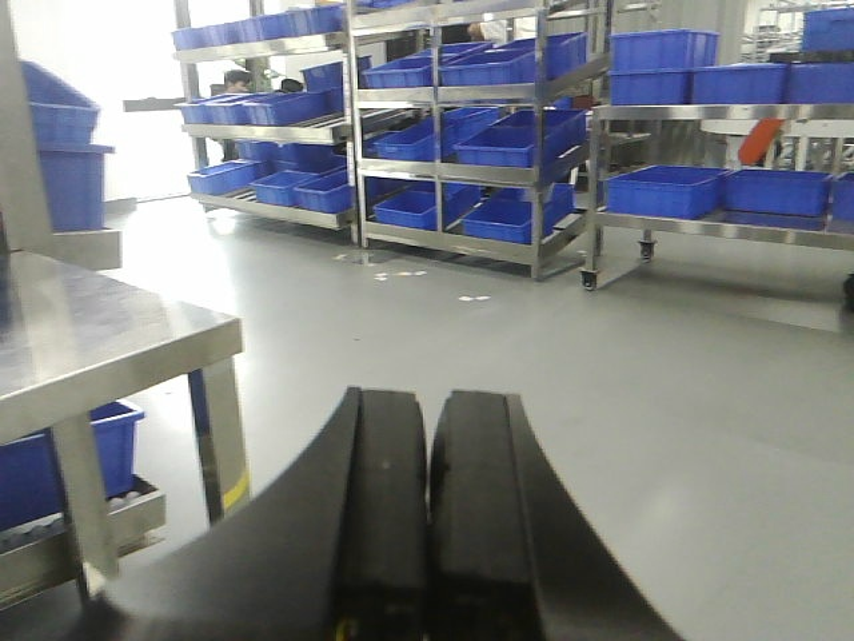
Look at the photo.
If something struck the small blue bin at pixel (737,83) on its left as seen in the photo, would the small blue bin at pixel (737,83) move toward the middle or the edge of the frame? Answer: the edge
If the image were mistakenly rotated 180 degrees, which side of centre would the smaller blue crate at pixel (751,190) land on, right or left? Answer: left
